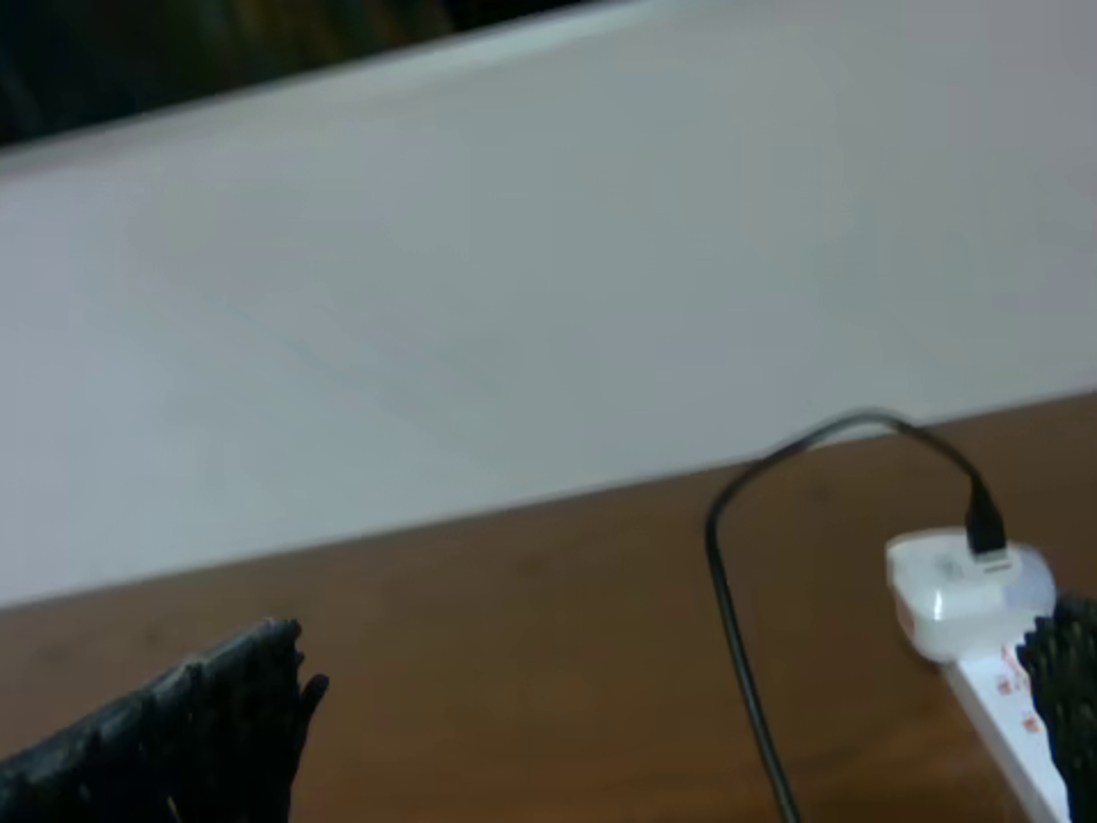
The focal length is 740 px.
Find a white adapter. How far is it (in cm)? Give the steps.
Position in the image: (977, 597)
Endpoints: (899, 604), (1049, 572)
Size in the image = sqrt((1049 - 899)^2 + (604 - 572)^2) = 153 px
Actual size: about 7.0 cm
Distance = focal length * actual size / size in the image = 740 * 7.0 / 153 = 33.9 cm
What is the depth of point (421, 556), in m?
0.610
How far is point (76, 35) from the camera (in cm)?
54.9
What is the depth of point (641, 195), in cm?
58.0
